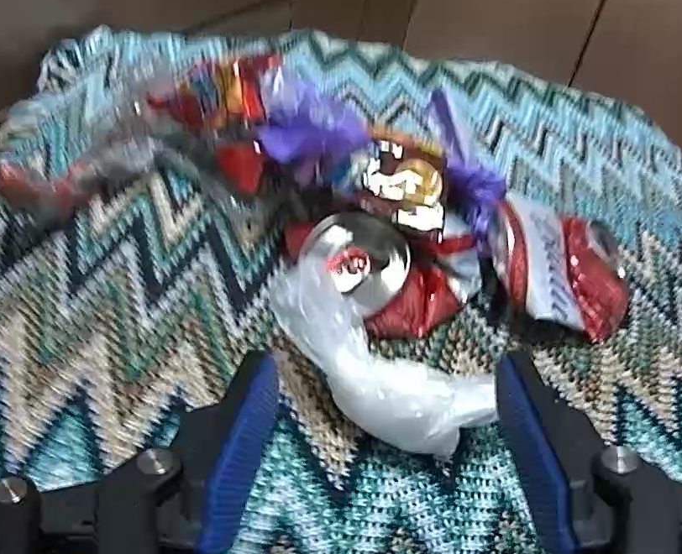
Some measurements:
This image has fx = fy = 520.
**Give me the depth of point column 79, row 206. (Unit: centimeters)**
25.4 cm

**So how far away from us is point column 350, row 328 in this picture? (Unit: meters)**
0.196 m

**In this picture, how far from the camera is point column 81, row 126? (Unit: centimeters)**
30.4 cm

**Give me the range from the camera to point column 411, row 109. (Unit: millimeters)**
385 mm

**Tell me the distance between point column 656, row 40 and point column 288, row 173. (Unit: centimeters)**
112.2 cm

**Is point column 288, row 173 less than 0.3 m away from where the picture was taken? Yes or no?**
yes

